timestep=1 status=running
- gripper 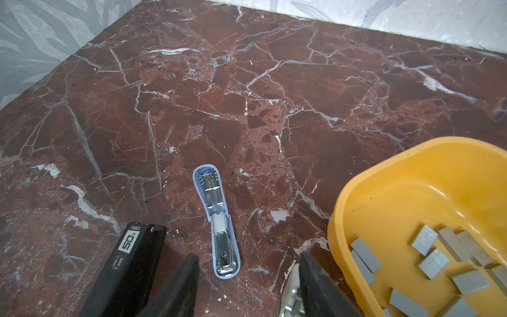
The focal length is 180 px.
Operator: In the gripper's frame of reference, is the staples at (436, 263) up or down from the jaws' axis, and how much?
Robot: 66 mm down
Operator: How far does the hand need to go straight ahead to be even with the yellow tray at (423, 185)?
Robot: 101 mm
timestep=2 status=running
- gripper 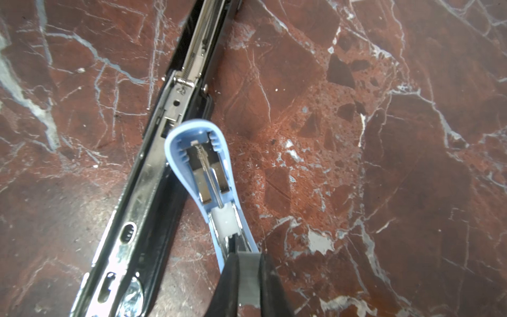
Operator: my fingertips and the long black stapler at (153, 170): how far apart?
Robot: 69 mm
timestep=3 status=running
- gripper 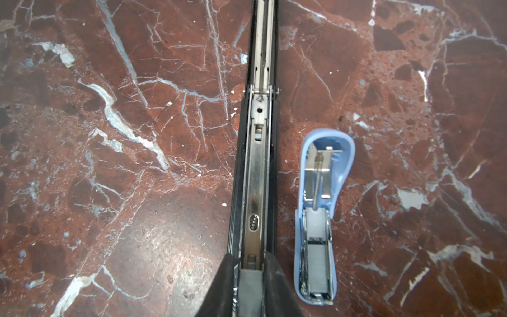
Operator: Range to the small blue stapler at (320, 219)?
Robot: 121 mm
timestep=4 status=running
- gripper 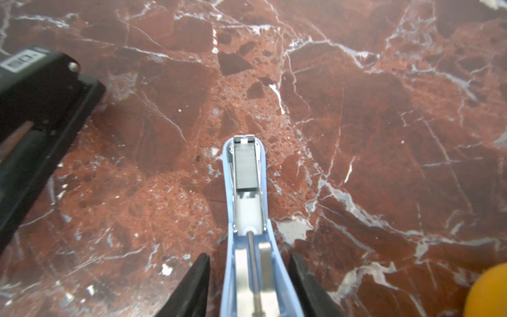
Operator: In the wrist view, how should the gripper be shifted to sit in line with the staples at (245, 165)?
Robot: 0 mm right, 35 mm up
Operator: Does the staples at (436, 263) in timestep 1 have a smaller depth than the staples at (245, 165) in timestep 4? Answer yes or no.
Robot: No
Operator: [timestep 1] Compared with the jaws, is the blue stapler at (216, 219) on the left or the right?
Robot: Left
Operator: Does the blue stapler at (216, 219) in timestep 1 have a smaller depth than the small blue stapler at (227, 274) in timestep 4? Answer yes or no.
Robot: No
